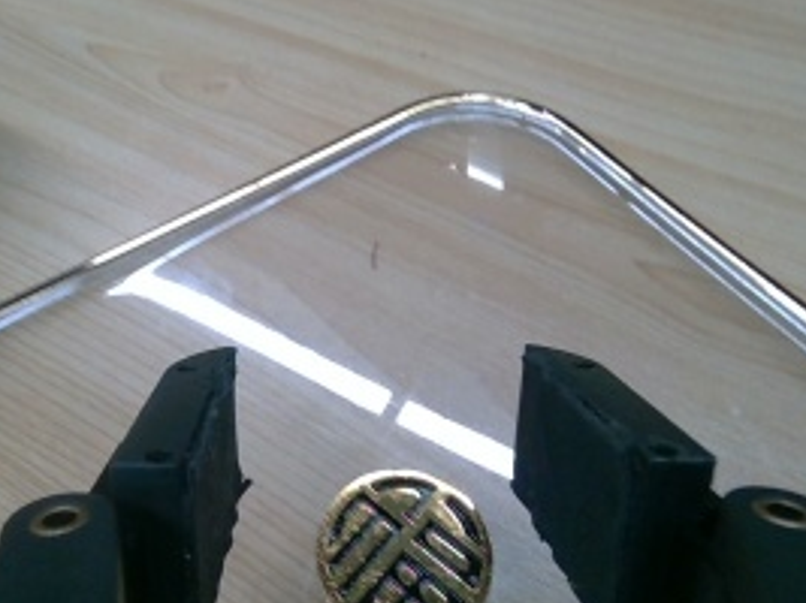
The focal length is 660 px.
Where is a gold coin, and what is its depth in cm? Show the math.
Pixel: (406, 547)
Edges: (318, 559), (490, 559)
Span in the image = 490 − 318 = 172 px
Real span ≈ 3.2 cm
Distance from the camera = focal length × real span / span in the image = 660 × 3.2 / 172 = 12.3 cm
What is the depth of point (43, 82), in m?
0.249
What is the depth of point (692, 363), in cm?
17.0
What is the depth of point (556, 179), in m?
0.207
